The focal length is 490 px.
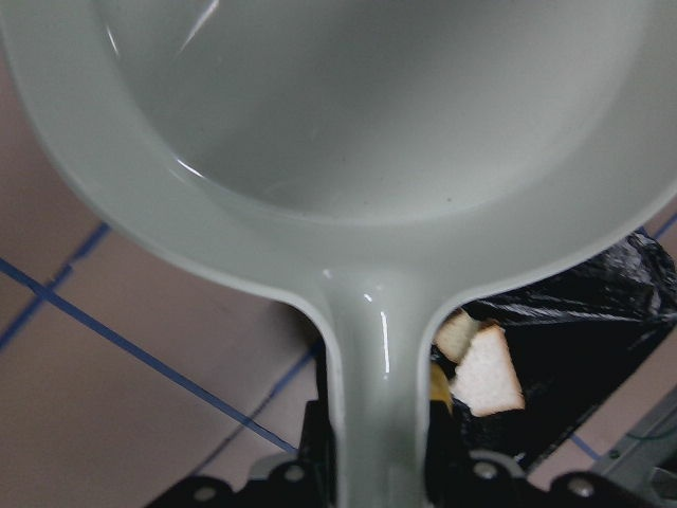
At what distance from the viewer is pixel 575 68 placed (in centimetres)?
17.9

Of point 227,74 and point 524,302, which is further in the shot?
point 524,302

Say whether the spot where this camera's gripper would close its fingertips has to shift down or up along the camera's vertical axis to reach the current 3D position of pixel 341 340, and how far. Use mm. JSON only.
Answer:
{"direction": "up", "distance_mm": 32}

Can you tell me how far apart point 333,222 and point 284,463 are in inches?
3.85

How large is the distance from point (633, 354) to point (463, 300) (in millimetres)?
456

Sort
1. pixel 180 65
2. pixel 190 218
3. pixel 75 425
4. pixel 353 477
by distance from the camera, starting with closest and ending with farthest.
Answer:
pixel 353 477 < pixel 190 218 < pixel 180 65 < pixel 75 425

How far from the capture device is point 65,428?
491 mm

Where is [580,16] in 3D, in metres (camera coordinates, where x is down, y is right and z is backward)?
(-0.084, 0.085, -0.174)

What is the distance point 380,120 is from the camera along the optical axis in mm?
196

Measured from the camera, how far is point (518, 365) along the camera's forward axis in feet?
1.57

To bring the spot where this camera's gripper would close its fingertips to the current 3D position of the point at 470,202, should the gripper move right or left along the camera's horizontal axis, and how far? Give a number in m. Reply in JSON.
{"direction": "right", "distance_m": 0.038}

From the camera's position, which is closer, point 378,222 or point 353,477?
point 353,477

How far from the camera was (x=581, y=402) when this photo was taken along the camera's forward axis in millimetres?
509

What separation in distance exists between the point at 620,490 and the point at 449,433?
0.04m

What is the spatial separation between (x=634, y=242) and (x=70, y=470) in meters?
0.61

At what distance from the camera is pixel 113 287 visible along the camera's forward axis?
45.9cm

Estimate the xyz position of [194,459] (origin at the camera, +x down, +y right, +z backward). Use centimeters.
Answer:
(22.4, -16.0, -53.6)

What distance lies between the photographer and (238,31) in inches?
7.31

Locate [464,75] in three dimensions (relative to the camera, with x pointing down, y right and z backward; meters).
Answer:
(-0.069, 0.048, -0.190)

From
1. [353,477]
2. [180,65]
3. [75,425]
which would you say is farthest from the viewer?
[75,425]

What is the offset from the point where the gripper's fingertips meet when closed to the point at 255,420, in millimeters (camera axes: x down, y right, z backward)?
(125, -105, -379)

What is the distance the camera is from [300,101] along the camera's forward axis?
195 mm

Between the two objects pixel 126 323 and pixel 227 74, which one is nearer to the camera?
pixel 227 74

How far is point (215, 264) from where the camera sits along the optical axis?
14.6cm

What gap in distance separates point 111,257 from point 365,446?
385 mm

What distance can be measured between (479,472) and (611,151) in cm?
11.4

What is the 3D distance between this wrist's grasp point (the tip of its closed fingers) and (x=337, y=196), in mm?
89
